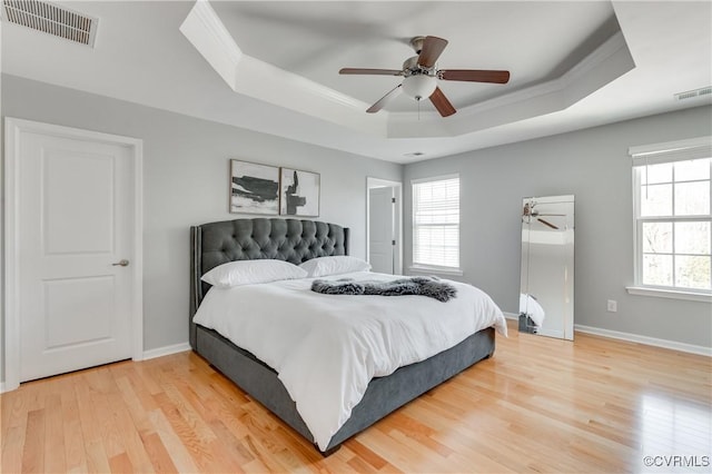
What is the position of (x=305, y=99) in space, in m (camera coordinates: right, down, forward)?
(-0.50, -1.36, 3.27)

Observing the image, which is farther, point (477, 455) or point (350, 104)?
point (350, 104)

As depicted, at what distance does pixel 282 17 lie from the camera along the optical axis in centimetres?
223

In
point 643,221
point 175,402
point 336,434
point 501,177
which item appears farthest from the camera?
point 501,177

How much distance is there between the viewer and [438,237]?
5.33 meters

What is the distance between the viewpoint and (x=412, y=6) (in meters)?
2.12

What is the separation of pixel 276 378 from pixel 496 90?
3.34 m

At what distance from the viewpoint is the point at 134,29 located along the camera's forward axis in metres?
1.96

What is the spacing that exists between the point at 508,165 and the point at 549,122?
0.91 meters

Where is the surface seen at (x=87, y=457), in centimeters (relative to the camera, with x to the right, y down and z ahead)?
(-140, 115, 171)

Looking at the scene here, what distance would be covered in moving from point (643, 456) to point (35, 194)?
4.38 m

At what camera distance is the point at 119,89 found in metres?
2.71

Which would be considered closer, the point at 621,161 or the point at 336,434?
the point at 336,434

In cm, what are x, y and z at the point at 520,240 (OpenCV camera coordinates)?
(216, 5, 434)

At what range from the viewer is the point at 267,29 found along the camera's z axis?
237cm

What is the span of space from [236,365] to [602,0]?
3.41 metres

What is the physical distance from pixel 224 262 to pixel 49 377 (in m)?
1.59

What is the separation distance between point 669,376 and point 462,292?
5.81 ft

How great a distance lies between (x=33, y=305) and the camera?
8.53 ft

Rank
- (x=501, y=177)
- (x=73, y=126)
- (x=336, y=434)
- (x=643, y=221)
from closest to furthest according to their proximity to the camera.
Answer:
(x=336, y=434) → (x=73, y=126) → (x=643, y=221) → (x=501, y=177)

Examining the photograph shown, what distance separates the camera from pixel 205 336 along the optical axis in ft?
9.61

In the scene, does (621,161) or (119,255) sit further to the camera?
(621,161)

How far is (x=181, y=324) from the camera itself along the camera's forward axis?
327 cm
